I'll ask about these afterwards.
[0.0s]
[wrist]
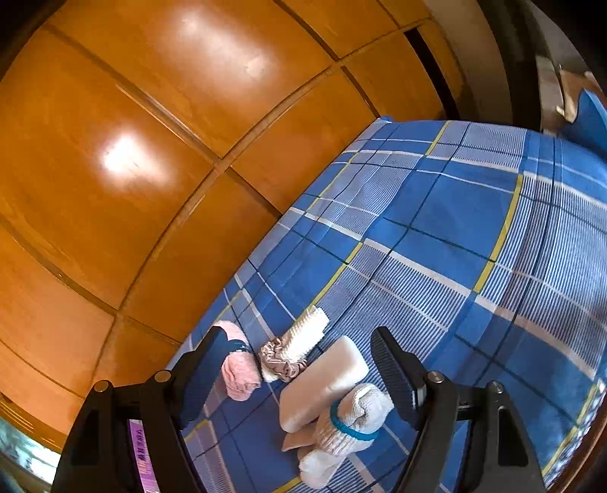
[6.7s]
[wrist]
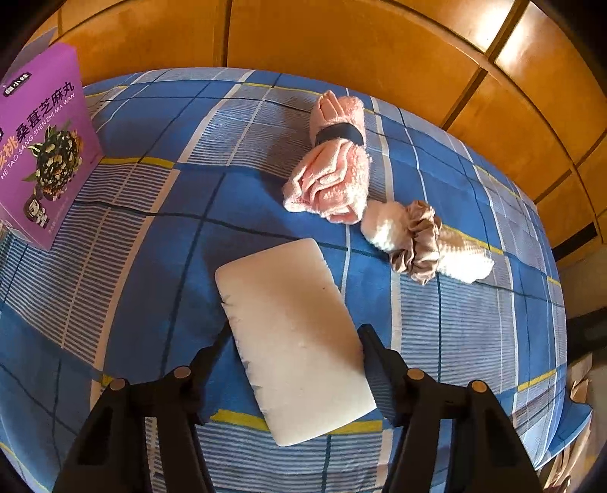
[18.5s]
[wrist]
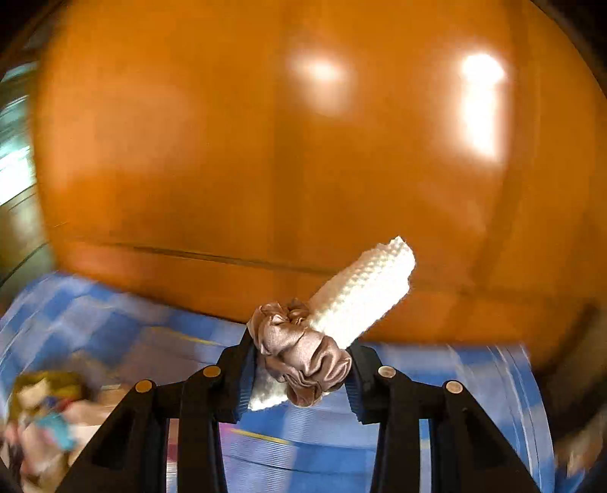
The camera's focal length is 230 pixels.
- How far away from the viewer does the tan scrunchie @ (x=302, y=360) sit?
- The scene depth at the tan scrunchie @ (x=302, y=360) is 3.5 inches.
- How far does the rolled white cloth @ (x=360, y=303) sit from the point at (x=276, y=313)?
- The actual distance between the point at (x=276, y=313) and the rolled white cloth @ (x=360, y=303) is close to 1.4 inches.
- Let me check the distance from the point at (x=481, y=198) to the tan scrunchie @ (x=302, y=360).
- The real-world distance between the point at (x=481, y=198) and the tan scrunchie @ (x=302, y=360) is approximately 14.9 inches.
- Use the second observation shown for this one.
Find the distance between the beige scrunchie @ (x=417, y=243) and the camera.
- The z-distance from the camera to the beige scrunchie @ (x=417, y=243) is 5.1 inches.
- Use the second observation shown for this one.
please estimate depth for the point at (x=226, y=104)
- The point at (x=226, y=104) appears at a camera distance of 7.5 inches.
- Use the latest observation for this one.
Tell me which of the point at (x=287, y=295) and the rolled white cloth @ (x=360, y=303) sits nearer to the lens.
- Of the point at (x=287, y=295) and the rolled white cloth @ (x=360, y=303), the lower depth value goes to the rolled white cloth @ (x=360, y=303).
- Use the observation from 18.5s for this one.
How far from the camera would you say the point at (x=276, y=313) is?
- Along the camera's viewing axis, the point at (x=276, y=313) is 3.9 inches out.
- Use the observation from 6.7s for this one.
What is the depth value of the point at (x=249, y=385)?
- Seen from the camera, the point at (x=249, y=385) lies at a depth of 4.1 inches.
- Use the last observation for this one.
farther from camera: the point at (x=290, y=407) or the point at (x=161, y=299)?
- For the point at (x=290, y=407) versus the point at (x=161, y=299), the deeper object is the point at (x=161, y=299).
